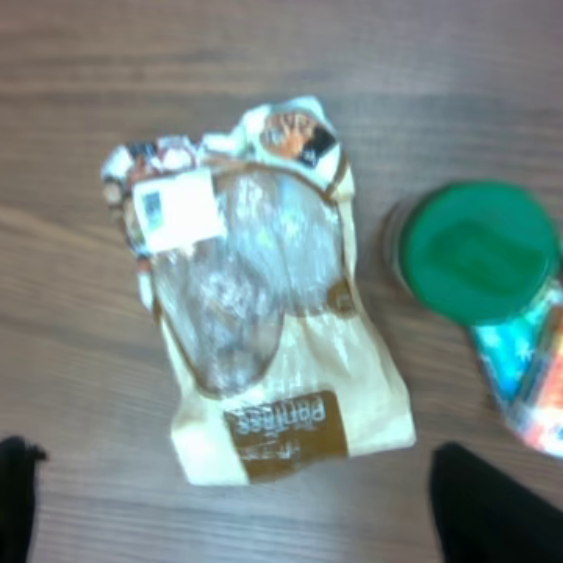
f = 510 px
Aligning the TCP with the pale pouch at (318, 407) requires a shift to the right.
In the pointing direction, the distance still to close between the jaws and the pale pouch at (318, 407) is 17.2 centimeters.
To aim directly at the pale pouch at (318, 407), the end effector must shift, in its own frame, down.
